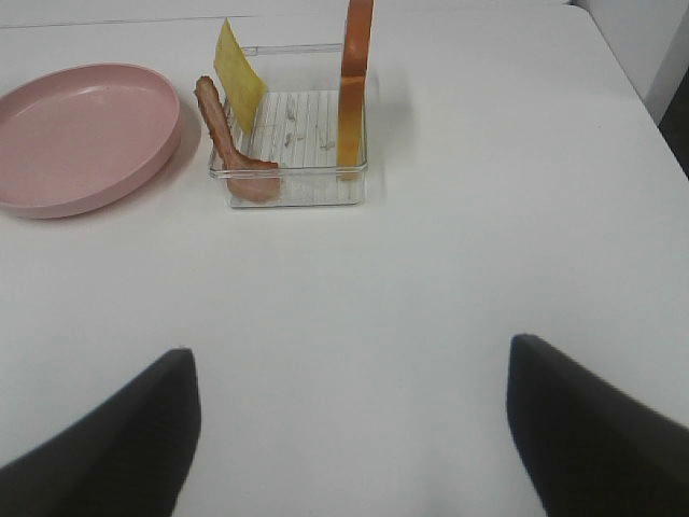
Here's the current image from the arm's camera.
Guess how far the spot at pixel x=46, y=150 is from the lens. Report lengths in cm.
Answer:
Depth: 53.4 centimeters.
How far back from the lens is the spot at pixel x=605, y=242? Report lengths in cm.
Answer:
Roughly 43.5 centimeters from the viewpoint.
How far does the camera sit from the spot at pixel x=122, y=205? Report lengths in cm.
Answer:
49.1 centimeters, roughly.
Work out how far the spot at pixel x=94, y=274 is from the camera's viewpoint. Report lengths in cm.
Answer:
The camera is 44.2 centimeters from the spot at pixel x=94, y=274.
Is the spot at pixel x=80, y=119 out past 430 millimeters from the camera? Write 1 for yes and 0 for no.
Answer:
1
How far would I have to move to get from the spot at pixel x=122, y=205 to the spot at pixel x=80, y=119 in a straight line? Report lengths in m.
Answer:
My estimate is 0.138 meters.
